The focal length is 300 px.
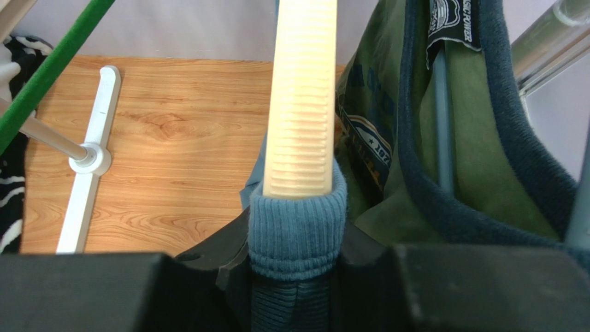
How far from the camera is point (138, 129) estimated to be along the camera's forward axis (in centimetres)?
55.1

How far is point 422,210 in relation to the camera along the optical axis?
13.9 cm

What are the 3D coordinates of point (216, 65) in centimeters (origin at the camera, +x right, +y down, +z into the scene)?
(-15.1, -20.1, 59.8)

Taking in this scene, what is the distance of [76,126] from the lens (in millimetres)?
550

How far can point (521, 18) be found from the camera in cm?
47.8

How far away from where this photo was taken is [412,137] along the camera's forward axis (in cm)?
17.3

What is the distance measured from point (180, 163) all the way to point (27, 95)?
0.364 metres

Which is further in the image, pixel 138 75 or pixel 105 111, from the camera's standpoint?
pixel 138 75

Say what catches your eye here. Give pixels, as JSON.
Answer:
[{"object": "cream hanger", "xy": [303, 103]}]

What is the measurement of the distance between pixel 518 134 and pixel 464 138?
24mm

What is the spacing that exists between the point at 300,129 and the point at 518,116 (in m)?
0.087

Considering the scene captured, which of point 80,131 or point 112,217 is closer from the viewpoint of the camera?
point 112,217

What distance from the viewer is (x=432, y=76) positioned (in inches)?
6.36

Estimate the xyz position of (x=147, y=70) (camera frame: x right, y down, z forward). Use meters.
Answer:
(-0.287, -0.189, 0.591)

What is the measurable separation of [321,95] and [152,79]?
0.594m

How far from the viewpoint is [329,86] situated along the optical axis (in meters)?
0.086

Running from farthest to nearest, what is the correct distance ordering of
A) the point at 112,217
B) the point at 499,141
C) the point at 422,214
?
1. the point at 112,217
2. the point at 422,214
3. the point at 499,141

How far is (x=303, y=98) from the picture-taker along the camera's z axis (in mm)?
84
